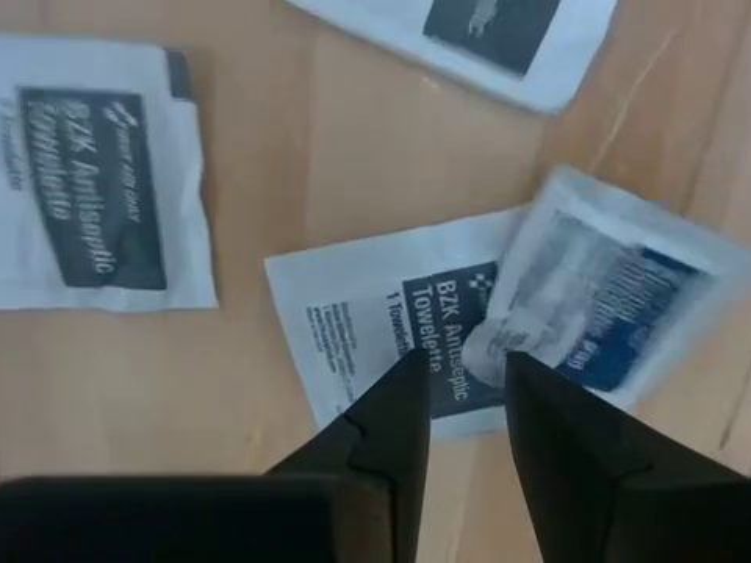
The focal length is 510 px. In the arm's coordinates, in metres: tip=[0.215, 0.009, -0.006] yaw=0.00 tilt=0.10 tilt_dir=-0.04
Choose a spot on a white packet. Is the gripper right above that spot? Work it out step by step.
White packet: pixel (63, 221)
Going straight down, the gripper lands at: (465, 359)
Error right in the picture ≈ -0.077 m
Error up in the picture ≈ 0.034 m
Picture right, in the arm's axes = (cos(yaw), sin(yaw)) = (cos(0.00), sin(0.00)) = (1.000, 0.000)
Picture up, in the arm's axes = (-sin(yaw), cos(yaw)) = (0.000, 1.000)
Move = error right × picture right + error up × picture up = -0.077 × (1.000, 0.000) + 0.034 × (0.000, 1.000) = (-0.077, 0.034) m
Goal = tip + move = (0.215, 0.009) + (-0.077, 0.034) = (0.138, 0.043) m
Distance to move = √((-0.077)² + 0.034²) = 0.084 m
Lined up (within 0.02 m)? 0.084 ≥ 0.02, so no
